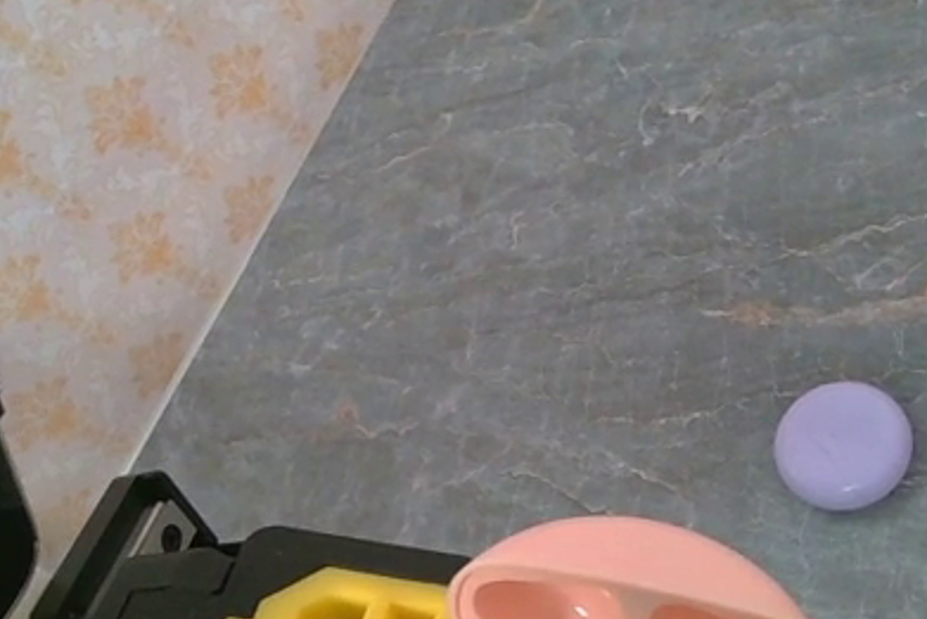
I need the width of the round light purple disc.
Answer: around 47 millimeters
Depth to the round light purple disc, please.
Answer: around 340 millimeters
